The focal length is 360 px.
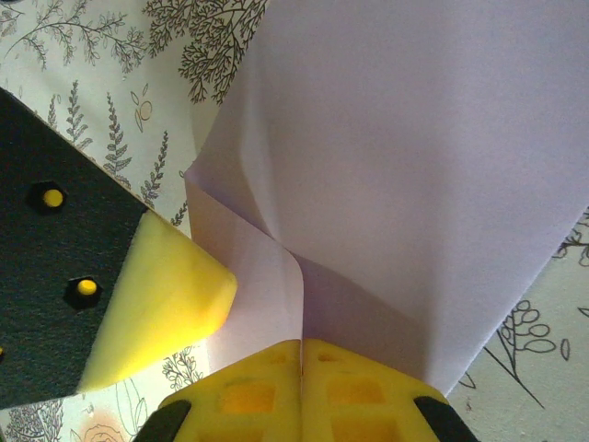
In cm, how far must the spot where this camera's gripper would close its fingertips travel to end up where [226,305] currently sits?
2.4

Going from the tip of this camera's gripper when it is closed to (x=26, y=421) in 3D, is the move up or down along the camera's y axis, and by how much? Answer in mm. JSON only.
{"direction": "down", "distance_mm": 61}

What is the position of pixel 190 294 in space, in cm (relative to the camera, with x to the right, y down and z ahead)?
(-2.3, 1.6, 7.9)

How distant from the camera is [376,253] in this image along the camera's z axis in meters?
0.088

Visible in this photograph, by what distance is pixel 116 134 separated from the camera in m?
0.146

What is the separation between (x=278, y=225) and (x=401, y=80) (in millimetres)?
49

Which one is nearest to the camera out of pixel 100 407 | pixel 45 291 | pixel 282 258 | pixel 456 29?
pixel 45 291

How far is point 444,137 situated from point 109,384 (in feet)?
0.282

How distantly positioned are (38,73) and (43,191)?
0.557 feet

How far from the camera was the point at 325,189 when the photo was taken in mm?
96

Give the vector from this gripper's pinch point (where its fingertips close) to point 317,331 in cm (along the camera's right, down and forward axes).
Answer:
(0.4, -0.7, 0.1)

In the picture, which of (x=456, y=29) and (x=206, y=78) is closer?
(x=456, y=29)

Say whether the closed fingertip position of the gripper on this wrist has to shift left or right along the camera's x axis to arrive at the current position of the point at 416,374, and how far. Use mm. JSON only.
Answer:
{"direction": "right", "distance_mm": 26}

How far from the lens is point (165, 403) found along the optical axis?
62 millimetres

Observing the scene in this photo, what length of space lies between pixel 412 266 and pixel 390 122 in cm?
3.5

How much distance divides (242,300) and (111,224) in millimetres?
52

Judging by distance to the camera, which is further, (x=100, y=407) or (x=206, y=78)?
(x=100, y=407)

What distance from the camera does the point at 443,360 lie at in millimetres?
79

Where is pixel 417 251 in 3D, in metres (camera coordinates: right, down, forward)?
(0.028, 0.007, 0.083)

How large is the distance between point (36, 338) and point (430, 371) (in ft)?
0.256

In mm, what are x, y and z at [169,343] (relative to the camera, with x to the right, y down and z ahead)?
(-28, 27, 77)

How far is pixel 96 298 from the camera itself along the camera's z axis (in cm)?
6.4

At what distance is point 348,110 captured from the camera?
3.69 inches

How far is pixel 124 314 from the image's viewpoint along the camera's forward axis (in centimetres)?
6.6

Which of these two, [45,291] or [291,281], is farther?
[291,281]

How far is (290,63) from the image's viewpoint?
0.340 ft

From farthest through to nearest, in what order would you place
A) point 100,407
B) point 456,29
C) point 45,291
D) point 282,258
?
point 100,407 → point 282,258 → point 456,29 → point 45,291
